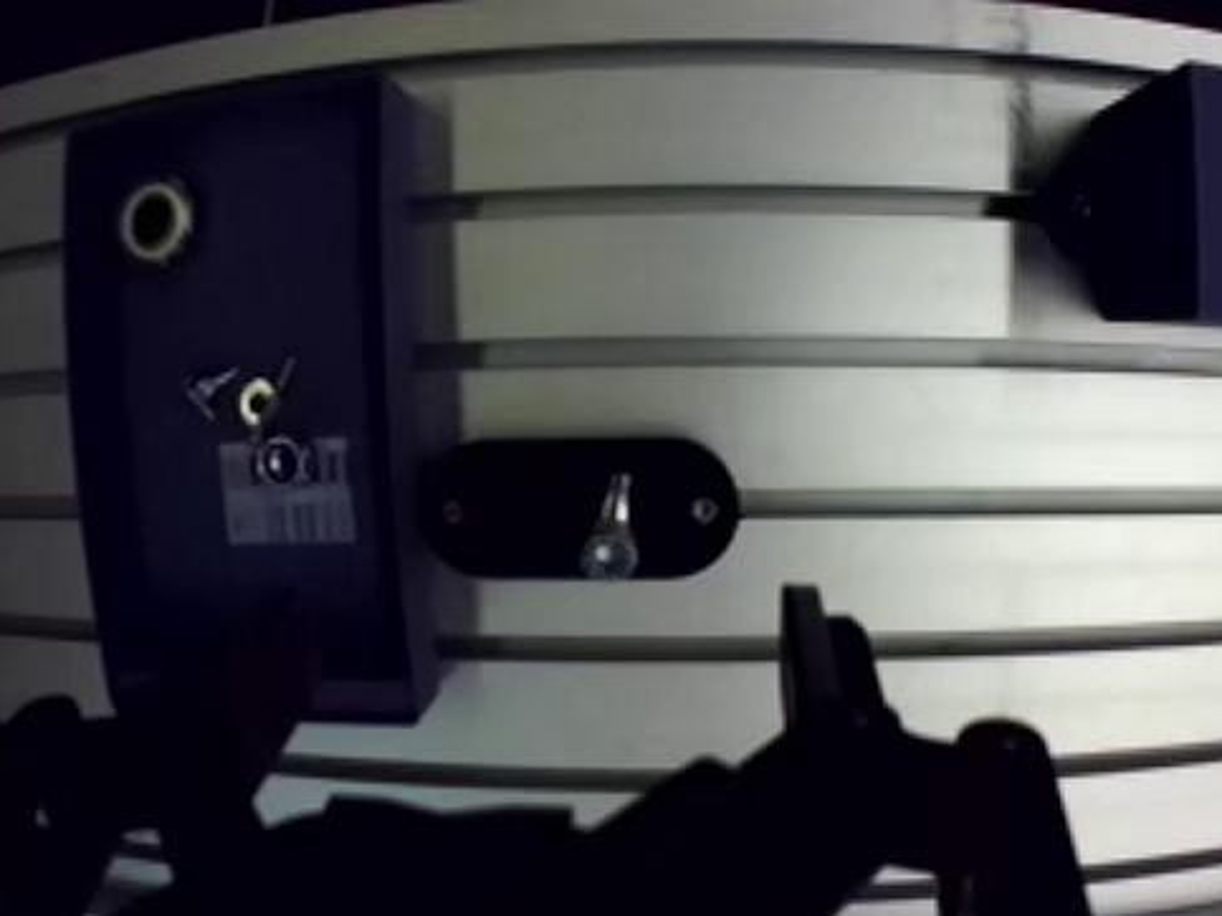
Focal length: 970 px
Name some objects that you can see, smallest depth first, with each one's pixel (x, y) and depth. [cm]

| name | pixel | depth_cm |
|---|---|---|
| silver metal lever | [611, 552] | 27.1 |
| round metal ring | [158, 218] | 29.1 |
| round metal ring | [256, 398] | 30.5 |
| black oval plate | [504, 509] | 30.8 |

